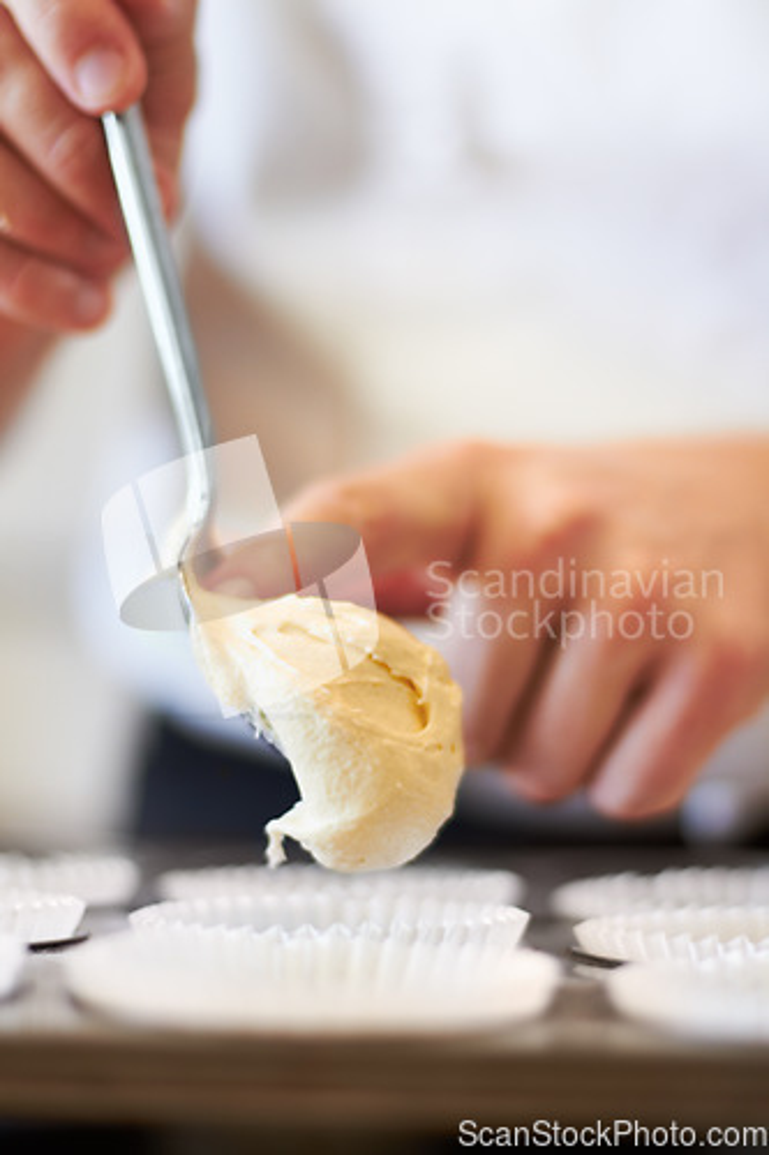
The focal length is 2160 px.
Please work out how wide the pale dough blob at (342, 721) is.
1.5 inches.

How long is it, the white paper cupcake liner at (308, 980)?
2.9 inches.

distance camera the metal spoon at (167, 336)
14.0 inches.

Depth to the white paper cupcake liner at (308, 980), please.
13.0 inches.

